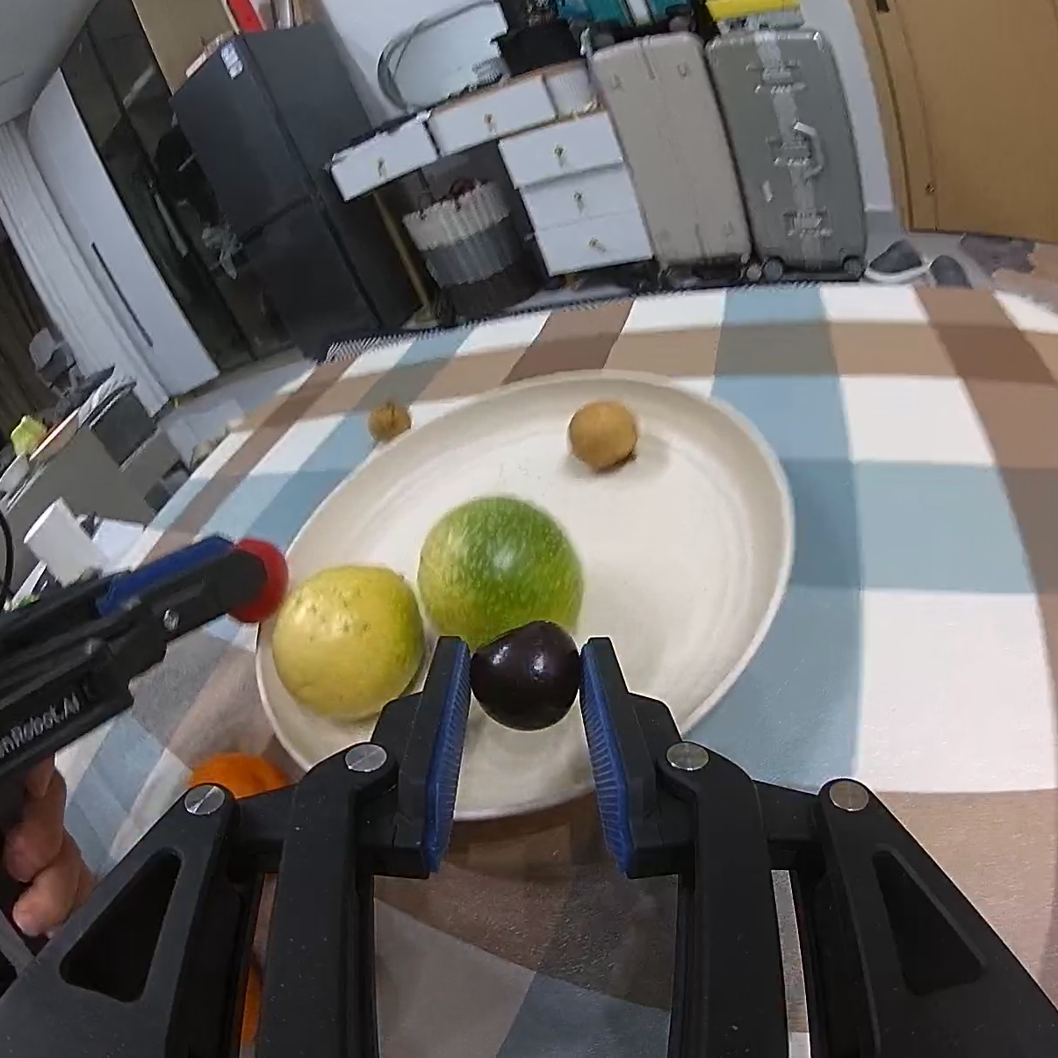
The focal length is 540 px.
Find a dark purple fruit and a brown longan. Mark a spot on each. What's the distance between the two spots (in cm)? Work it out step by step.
Dark purple fruit: at (525, 676), depth ≈ 11.3 cm
Brown longan: at (600, 437), depth ≈ 20.8 cm
Gap in the image plane ≈ 7.3 cm
Depth gap = 20.8 - 11.3 = 9.5 cm
Straight-line distance = √(gap in the image plane² + depth gap²) = √(7.3² + 9.5²) = 12.0 cm
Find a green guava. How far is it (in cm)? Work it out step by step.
Position in the image: (499, 573)
Opposite edges: (416, 583), (578, 555)
Size in pixels = √((578 - 416)² + (583 - 555)²) = 164 px
Real size ≈ 4.7 cm
Depth = focal length · real size / size in pixels = 540 · 4.7 / 164 = 15.5 cm
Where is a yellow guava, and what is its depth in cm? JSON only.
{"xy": [348, 644], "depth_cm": 14.7}
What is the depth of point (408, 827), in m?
0.067
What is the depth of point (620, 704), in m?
0.092
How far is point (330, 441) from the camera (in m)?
0.359
